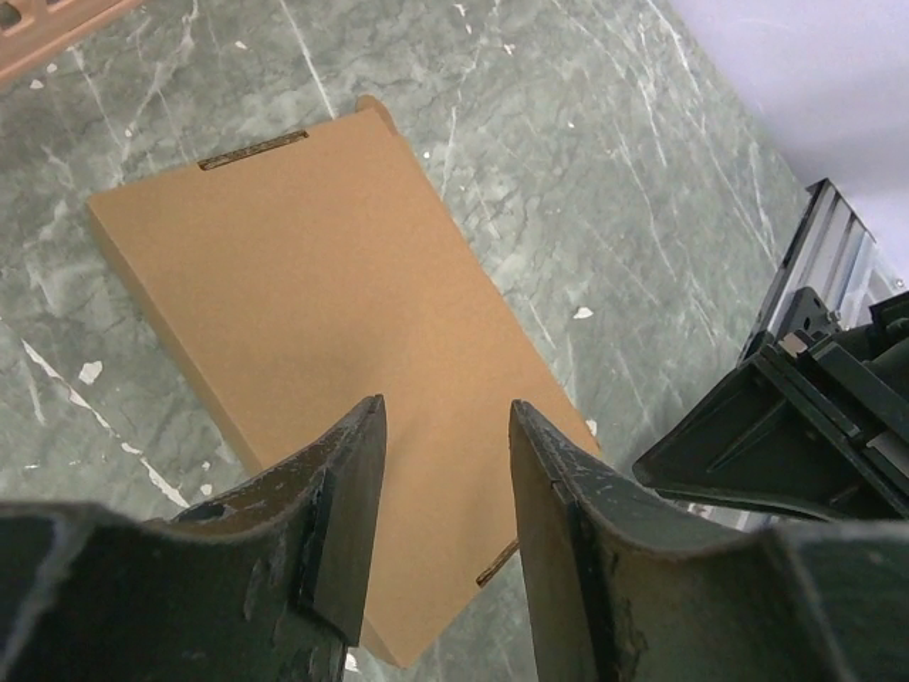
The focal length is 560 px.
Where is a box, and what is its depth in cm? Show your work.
Position in the image: (301, 269)
Endpoints: (227, 155), (499, 564)
Span in pixels = sqrt((499 - 227)^2 + (564 - 155)^2) = 491 px
Real span ≈ 19.9 cm
Depth = focal length * real span / span in pixels = 560 * 19.9 / 491 = 22.7 cm
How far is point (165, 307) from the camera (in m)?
0.19
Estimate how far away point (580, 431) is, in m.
0.27
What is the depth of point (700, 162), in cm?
47.1
